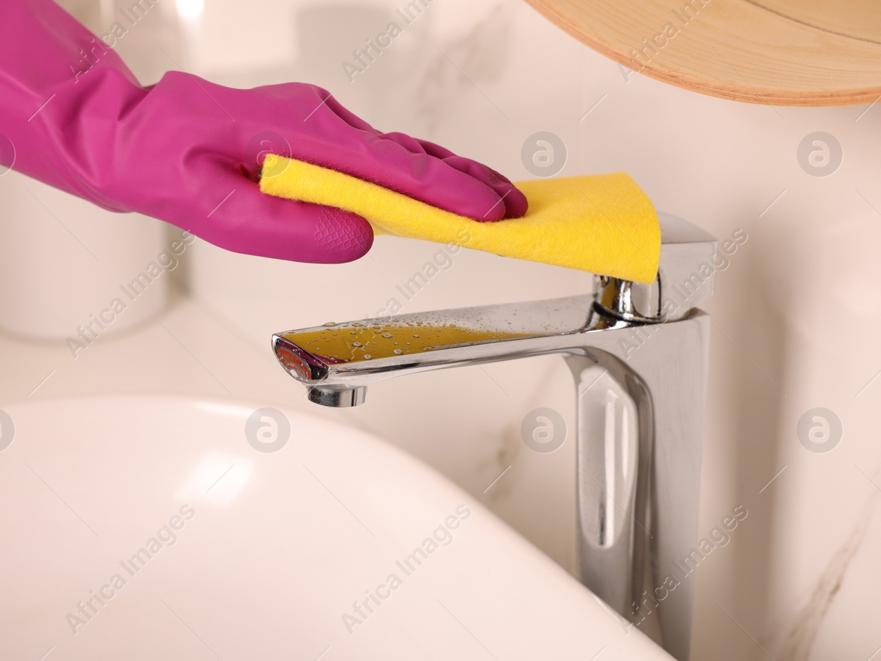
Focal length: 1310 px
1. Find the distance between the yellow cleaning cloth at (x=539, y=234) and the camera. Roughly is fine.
52 cm.
